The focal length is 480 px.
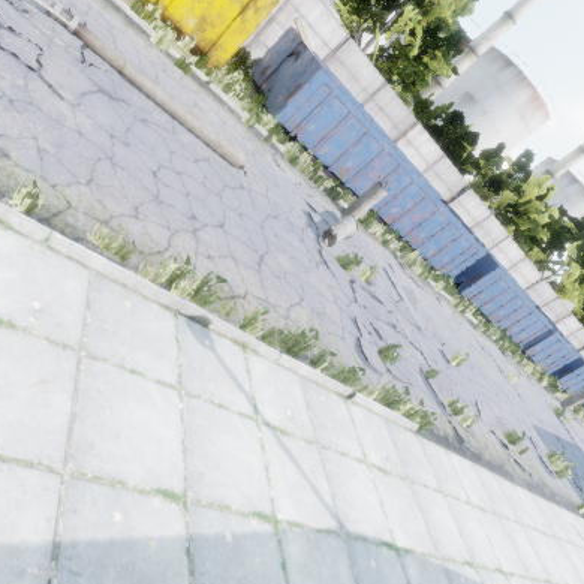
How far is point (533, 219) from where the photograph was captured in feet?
110

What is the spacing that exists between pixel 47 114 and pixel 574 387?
3523cm

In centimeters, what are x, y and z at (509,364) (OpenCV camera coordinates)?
(977, 326, 2221)

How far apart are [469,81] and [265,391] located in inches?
2600

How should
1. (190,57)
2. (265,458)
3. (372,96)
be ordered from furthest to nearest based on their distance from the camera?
(372,96) > (190,57) > (265,458)

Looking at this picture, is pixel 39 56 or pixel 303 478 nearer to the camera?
pixel 303 478

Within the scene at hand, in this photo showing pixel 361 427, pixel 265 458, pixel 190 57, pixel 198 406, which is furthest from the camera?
pixel 190 57

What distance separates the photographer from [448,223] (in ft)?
65.3

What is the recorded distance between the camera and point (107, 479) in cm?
324

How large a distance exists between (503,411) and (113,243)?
13524mm

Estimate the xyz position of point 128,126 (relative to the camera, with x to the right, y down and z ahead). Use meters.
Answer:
(-2.47, -2.48, 7.02)

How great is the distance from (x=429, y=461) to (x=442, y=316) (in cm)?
979

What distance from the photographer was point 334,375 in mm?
6801

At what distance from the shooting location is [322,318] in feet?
26.9

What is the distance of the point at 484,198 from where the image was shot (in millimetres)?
34339

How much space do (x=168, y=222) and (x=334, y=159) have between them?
1159 centimetres

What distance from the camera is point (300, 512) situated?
181 inches

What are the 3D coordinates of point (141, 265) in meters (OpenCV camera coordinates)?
(-1.55, -0.27, 4.85)

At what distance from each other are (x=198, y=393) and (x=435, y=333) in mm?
10839

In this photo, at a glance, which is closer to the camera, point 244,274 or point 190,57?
point 244,274

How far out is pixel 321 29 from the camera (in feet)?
66.3

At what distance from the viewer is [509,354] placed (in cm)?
2411
